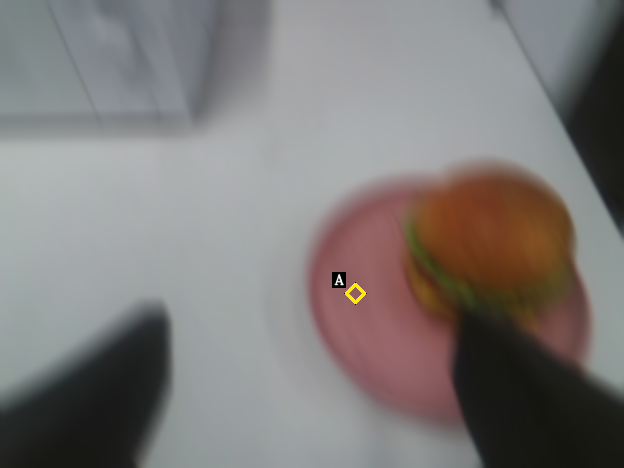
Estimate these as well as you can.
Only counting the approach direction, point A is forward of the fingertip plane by 24.0 centimeters.
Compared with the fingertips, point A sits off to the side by 4.0 centimeters to the right.
